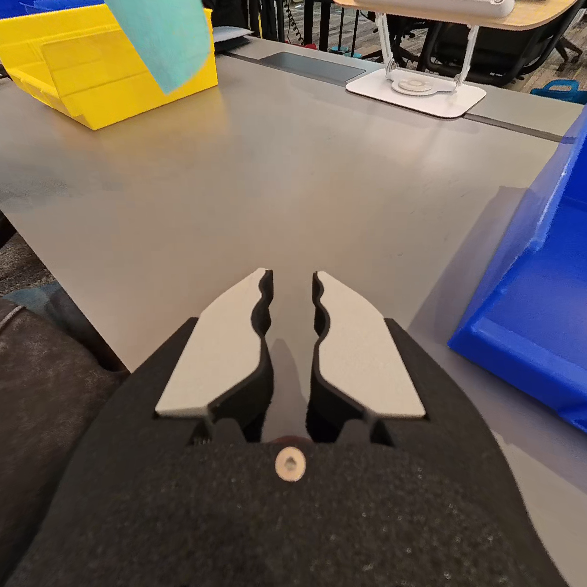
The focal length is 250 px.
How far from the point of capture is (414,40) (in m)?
2.949

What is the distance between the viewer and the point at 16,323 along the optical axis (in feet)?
0.737

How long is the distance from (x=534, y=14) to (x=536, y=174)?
0.180 metres

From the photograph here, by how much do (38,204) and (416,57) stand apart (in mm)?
3323

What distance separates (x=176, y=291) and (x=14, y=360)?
0.439 feet

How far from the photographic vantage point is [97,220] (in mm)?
273

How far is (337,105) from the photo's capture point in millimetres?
443

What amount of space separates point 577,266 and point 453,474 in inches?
11.54

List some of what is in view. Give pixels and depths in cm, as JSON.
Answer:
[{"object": "dark inset panel", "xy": [312, 65], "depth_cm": 57.7}]

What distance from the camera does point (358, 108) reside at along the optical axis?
1.432ft

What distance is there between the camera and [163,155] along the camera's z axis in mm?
352

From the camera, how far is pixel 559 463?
0.145 m

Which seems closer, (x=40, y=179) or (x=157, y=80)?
(x=157, y=80)

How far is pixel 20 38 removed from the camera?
16.14 inches

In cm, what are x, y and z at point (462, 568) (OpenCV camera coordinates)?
(2.6, 4.2, 3.8)

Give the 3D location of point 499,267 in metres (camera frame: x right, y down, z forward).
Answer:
(0.127, -0.016, 0.152)

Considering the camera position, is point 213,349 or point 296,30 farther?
point 296,30

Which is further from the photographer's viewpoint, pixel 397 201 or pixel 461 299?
pixel 397 201
